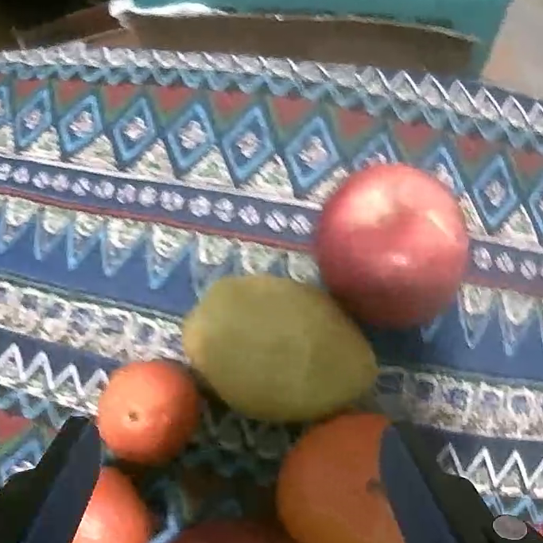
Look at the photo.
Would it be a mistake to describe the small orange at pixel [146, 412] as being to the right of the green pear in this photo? yes
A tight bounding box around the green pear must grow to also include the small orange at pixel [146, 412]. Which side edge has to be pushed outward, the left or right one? left
